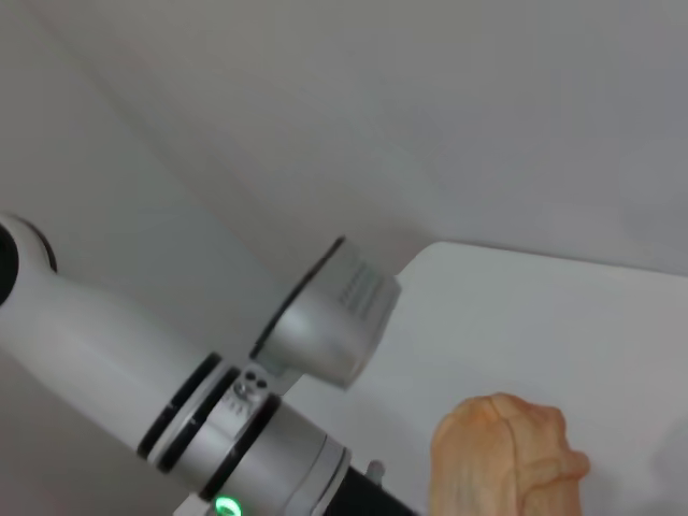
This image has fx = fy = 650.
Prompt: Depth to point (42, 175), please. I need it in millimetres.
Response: 1052 millimetres

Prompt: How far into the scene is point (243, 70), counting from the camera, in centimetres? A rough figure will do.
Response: 78 centimetres

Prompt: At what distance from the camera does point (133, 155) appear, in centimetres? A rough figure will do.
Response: 112 centimetres

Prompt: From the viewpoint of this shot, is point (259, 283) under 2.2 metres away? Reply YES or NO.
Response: YES

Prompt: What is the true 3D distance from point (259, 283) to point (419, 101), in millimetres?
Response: 775 millimetres

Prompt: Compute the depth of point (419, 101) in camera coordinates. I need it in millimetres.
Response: 615 millimetres

